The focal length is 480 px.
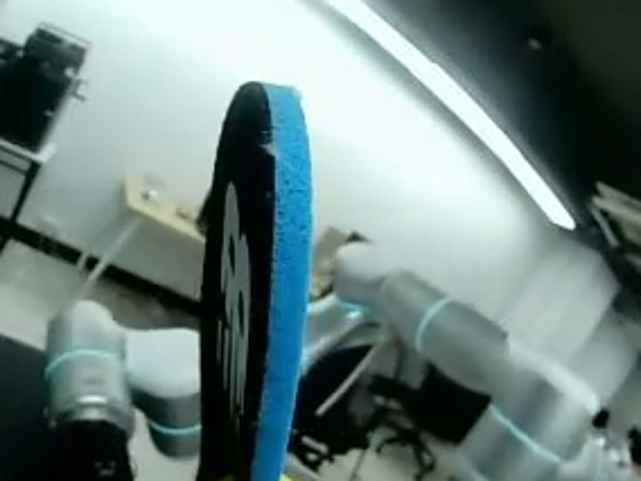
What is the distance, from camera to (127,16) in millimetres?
2602

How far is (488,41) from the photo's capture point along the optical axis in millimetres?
3304

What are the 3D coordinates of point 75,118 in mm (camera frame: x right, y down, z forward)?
(-1516, -816, 2675)

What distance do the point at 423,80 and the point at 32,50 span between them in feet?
8.558

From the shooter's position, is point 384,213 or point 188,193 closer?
point 188,193

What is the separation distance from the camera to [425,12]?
3063mm

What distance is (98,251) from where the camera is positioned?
3.035 metres

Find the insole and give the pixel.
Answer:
[262,330]

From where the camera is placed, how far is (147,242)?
10.468ft

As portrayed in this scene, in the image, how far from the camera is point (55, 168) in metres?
2.722

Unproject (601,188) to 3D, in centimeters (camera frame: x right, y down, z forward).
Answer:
(225.7, -47.1, 334.0)

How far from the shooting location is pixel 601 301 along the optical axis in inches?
195.03

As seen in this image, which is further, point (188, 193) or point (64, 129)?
point (188, 193)

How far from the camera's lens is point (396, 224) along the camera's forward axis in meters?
3.929

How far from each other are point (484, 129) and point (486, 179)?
704mm

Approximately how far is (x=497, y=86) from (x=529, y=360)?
11.335ft

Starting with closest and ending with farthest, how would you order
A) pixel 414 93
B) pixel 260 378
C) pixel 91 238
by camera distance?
pixel 260 378
pixel 91 238
pixel 414 93

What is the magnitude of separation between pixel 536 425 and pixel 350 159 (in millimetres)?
3212
